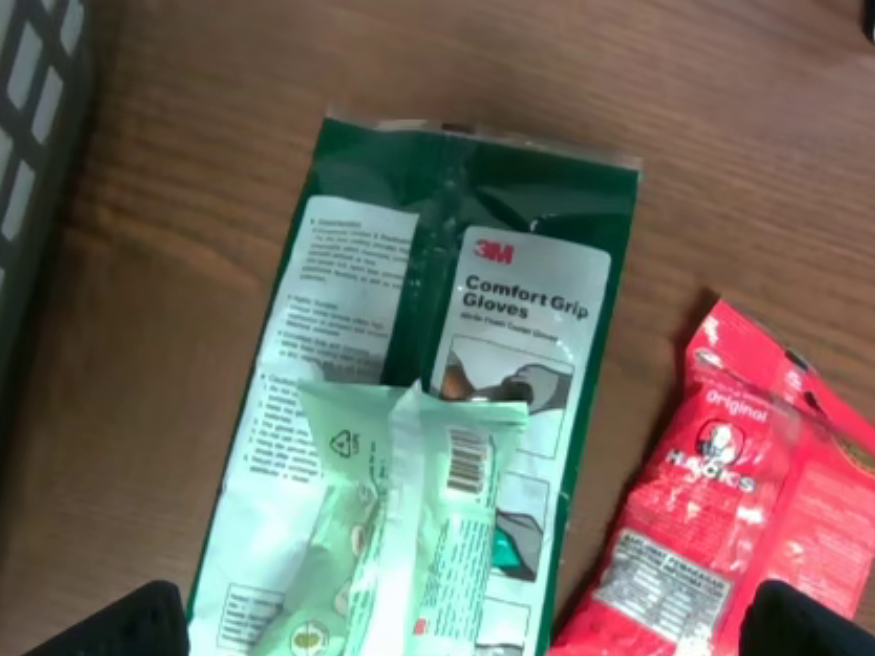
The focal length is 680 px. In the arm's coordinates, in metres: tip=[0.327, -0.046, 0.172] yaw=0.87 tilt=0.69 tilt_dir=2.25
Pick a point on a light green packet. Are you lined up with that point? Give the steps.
Light green packet: at (361, 652)
Going straight down, the gripper lands at: (392, 569)
Gap right in the image: about -0.009 m
Gap up in the image: about -0.026 m
Image right, in the arm's axes = (cos(yaw), sin(yaw)) = (cos(0.87), sin(0.87)) = (0.645, 0.764)
Image up, in the arm's axes = (-sin(yaw), cos(yaw)) = (-0.764, 0.645)
Move = gap right * image right + gap up * image up = -0.009 * (0.645, 0.764) + (-0.026) * (-0.764, 0.645) = (0.014, -0.024) m
New position = tip + move = (0.327, -0.046) + (0.014, -0.024) = (0.341, -0.070) m
Distance to move = sqrt(0.014^2 + (-0.024)^2) = 0.028 m
Lined up (within 0.02 m)? 0.028 >= 0.02, so no
